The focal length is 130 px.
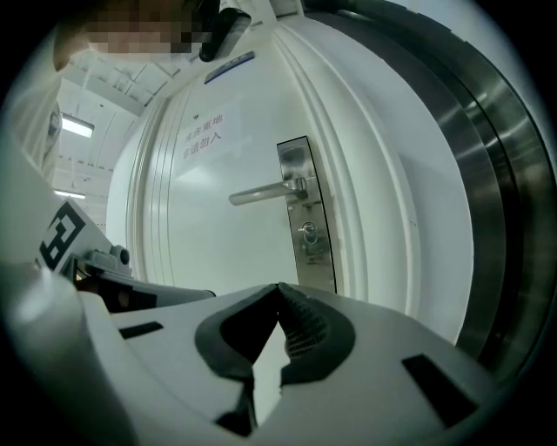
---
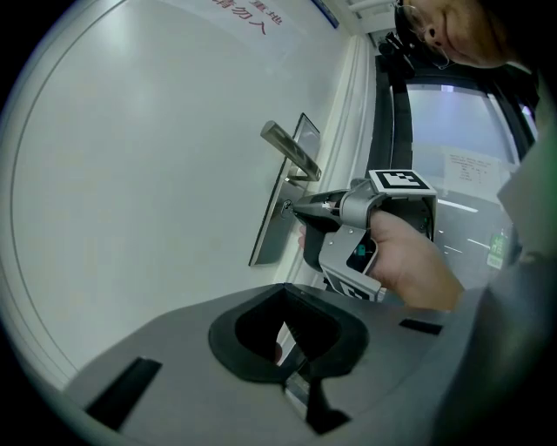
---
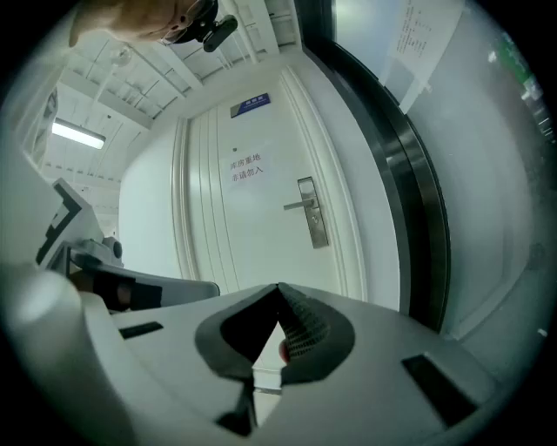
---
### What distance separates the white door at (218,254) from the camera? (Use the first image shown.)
0.297 meters

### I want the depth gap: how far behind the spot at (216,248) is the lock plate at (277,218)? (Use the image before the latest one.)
0.055 meters

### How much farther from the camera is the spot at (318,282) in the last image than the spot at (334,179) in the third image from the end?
0.354 meters

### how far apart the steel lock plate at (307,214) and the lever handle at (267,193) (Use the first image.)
0.081 meters

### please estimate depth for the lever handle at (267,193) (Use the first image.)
0.202 meters

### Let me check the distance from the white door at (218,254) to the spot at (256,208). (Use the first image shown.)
0.147 meters

